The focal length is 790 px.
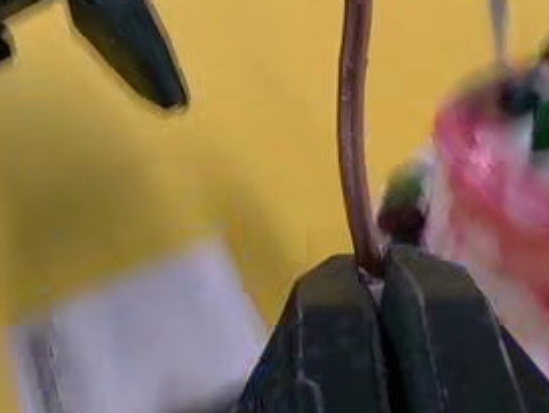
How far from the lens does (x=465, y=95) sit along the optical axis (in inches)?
8.90

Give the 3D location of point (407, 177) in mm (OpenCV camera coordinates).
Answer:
(45, -10, 267)

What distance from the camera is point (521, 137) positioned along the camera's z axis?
20.9cm

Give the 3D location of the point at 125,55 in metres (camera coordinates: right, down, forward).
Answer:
(-0.042, -0.043, 0.224)

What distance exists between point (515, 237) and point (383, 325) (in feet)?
0.46

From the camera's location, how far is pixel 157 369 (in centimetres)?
26.6

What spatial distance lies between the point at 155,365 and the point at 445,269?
19.8 cm

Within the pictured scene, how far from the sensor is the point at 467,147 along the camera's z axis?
0.699 ft

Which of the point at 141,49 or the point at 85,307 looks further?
the point at 85,307

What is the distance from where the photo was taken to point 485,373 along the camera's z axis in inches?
2.72

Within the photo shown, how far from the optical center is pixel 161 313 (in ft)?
0.92

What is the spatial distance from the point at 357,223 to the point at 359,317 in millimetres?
24

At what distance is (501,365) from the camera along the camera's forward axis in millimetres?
70

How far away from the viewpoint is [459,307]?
0.08 m

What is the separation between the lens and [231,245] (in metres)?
0.30

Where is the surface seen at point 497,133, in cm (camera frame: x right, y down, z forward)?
(6.1, -2.0, 21.2)
